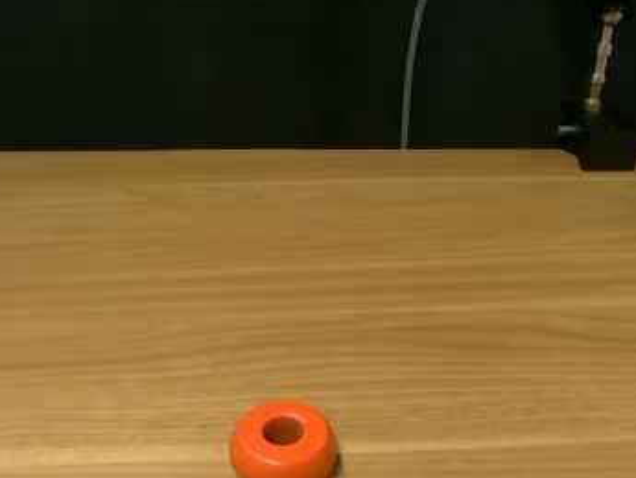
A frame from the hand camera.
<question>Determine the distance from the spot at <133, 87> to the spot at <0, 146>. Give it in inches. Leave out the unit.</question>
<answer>5.7</answer>
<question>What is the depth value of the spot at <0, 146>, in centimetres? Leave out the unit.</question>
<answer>70.2</answer>
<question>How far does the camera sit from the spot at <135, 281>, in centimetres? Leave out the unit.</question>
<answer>42.9</answer>
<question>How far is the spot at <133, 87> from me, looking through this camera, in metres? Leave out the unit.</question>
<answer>0.682</answer>
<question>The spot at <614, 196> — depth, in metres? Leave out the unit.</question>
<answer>0.544</answer>
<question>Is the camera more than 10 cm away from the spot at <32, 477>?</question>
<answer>yes</answer>
